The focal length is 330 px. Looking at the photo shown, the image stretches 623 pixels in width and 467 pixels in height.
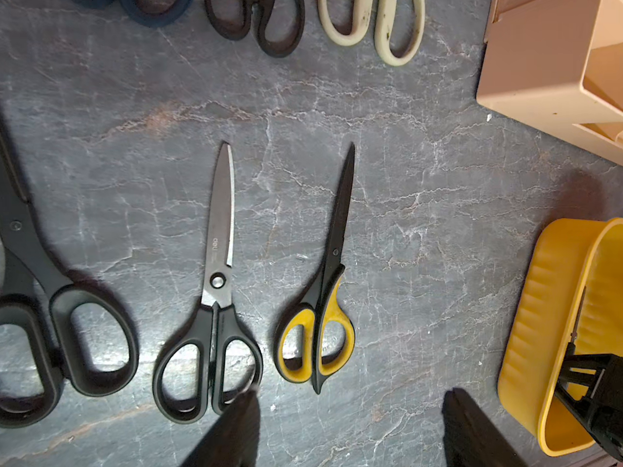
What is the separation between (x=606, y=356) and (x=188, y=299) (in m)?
0.364

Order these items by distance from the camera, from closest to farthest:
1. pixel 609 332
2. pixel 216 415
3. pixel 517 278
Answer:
1. pixel 216 415
2. pixel 517 278
3. pixel 609 332

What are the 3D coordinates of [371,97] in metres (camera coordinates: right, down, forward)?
(0.047, -0.097, 0.243)

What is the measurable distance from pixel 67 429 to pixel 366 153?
9.79 inches

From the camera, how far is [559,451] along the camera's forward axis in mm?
320

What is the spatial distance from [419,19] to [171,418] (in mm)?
309

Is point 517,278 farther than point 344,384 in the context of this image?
Yes

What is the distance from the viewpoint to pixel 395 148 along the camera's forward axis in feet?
0.849

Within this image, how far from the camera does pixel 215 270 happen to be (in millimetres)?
220

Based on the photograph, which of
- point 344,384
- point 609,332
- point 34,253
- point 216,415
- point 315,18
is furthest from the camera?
point 609,332

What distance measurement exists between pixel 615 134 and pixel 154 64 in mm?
405

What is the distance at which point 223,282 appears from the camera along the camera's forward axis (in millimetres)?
222

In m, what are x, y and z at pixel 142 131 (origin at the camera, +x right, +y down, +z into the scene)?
(-0.094, -0.054, 0.196)

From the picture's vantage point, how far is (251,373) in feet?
0.823

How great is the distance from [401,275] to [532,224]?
185 mm

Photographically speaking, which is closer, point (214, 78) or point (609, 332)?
point (214, 78)

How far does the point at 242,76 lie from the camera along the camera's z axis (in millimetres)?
208

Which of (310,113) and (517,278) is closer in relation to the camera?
(310,113)

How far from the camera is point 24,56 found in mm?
173

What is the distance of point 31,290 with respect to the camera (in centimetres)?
19.1

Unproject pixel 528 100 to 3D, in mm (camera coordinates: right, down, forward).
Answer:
(170, -98, 236)

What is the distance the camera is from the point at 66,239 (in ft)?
0.639

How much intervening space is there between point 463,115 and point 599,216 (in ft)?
0.935
